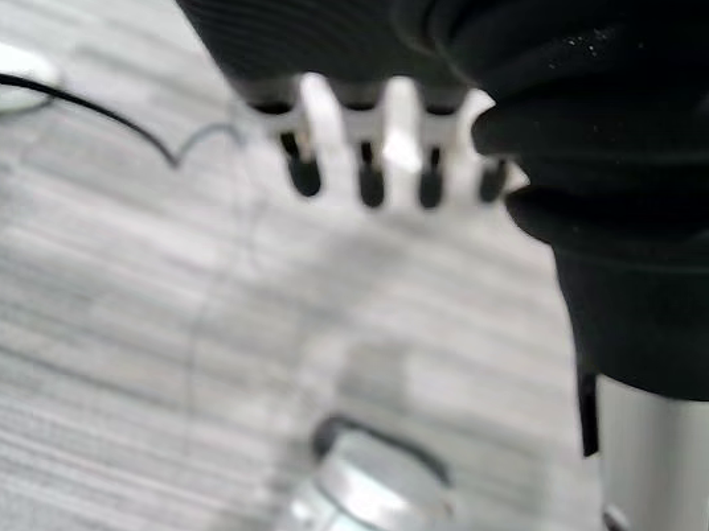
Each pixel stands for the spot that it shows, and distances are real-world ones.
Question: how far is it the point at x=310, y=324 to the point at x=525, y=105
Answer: 17.6 in

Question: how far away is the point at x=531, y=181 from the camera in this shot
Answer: 3.8 in

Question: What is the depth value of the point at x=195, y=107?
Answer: 23.8 in

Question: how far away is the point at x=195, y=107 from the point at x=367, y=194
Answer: 18.3 in

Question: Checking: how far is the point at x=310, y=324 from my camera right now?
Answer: 20.0 in

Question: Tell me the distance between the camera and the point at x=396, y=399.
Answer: 19.1 in

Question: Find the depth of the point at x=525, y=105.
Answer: 3.3 in

